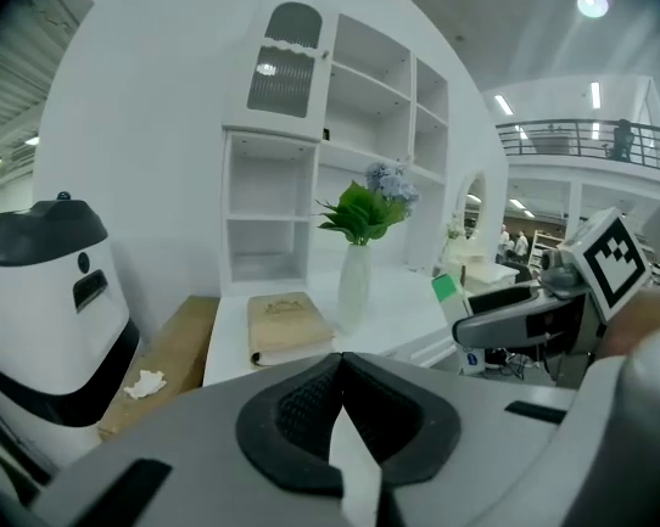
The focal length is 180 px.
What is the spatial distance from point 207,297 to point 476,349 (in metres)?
0.843

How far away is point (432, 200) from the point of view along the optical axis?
900mm

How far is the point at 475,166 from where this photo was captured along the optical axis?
1272mm

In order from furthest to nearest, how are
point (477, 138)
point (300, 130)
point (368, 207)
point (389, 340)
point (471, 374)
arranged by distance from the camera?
point (477, 138), point (300, 130), point (389, 340), point (368, 207), point (471, 374)

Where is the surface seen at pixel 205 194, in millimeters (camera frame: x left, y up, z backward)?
(495, 276, -628)

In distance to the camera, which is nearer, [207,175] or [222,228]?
[222,228]

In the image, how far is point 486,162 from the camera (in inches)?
52.88

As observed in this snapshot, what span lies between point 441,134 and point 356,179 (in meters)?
0.537

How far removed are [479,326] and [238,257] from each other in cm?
80.6

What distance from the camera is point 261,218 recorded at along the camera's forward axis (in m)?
0.523

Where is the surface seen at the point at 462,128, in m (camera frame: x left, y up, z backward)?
(-1.058, 1.106, -1.088)

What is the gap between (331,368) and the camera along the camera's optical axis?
89 mm

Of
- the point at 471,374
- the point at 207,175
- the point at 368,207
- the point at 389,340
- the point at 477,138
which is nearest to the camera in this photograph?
the point at 471,374

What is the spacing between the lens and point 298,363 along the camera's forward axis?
9.2cm

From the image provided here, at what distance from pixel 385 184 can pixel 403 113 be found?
66.3 cm

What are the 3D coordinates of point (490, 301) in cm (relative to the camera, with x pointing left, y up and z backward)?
(-20.1, -4.7, -18.3)

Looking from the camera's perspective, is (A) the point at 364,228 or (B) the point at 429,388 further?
(A) the point at 364,228

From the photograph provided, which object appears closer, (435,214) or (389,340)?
(389,340)

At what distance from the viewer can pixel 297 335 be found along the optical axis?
330 mm

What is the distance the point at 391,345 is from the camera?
0.380 metres

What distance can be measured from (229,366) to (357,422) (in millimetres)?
293

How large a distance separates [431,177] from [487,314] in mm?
851

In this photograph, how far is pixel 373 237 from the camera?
0.365m
